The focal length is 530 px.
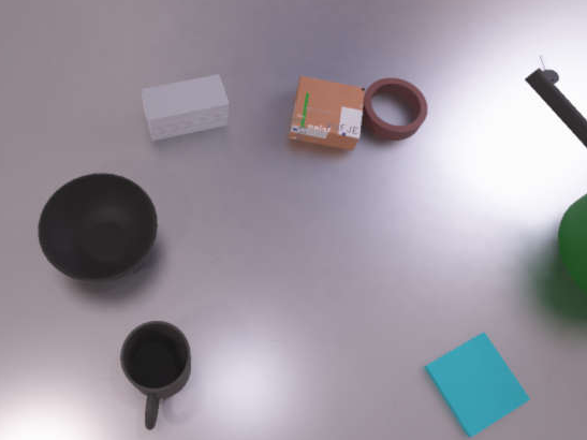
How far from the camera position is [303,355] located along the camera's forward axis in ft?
2.20

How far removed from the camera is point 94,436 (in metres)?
0.59

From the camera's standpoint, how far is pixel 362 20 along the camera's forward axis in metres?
0.91

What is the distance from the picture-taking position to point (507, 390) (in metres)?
0.69

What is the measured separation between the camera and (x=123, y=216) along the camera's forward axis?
2.273ft

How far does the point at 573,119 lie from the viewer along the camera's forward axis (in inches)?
28.55

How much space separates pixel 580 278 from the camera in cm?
76.7

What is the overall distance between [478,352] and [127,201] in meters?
0.49

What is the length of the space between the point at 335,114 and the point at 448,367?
1.233ft

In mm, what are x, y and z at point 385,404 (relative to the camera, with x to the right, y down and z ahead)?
(112, 227, 666)

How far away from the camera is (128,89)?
782 millimetres

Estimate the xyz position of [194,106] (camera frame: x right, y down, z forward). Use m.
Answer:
(-0.137, -0.157, 0.725)

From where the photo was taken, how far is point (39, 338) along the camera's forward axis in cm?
62.1

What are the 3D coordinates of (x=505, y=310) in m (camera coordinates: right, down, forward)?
(0.281, 0.122, 0.743)
